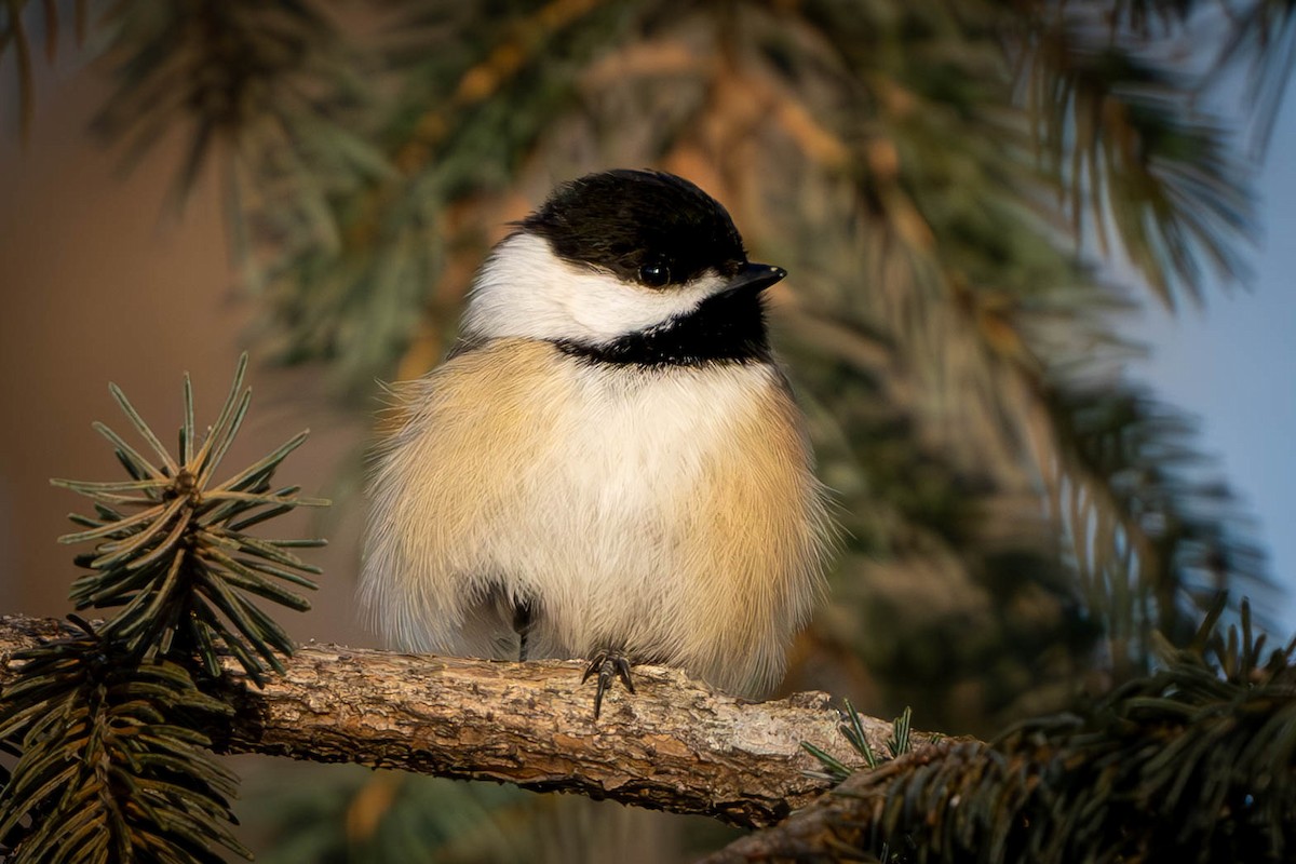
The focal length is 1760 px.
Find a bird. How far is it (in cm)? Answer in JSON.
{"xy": [605, 454], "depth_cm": 22.4}
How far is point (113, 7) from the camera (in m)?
0.225
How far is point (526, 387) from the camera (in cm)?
23.1
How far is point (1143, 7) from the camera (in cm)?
21.7
